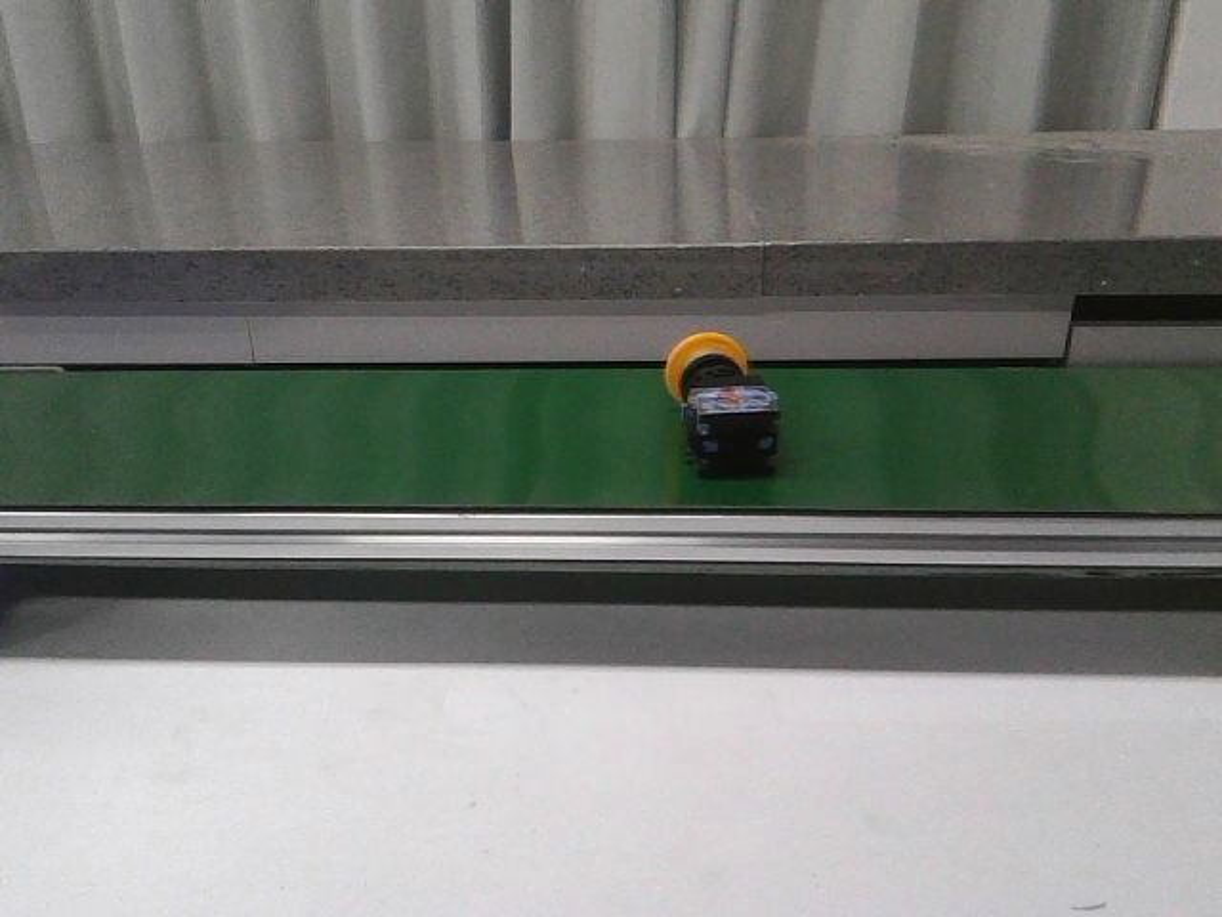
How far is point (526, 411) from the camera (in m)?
0.447
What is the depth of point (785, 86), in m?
1.227
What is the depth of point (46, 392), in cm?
47.1
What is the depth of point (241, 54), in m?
1.277
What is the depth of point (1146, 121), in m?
1.183
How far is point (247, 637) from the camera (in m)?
0.400
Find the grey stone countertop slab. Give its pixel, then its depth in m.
(84, 220), 1.300 m
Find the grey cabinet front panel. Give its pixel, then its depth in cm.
(846, 337), 68.0 cm
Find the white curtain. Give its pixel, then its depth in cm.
(71, 69), 125.4 cm
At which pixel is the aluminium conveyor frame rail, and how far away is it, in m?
(27, 535), 0.376 m
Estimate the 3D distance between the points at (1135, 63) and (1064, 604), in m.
1.040
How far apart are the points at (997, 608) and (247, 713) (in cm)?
31.2
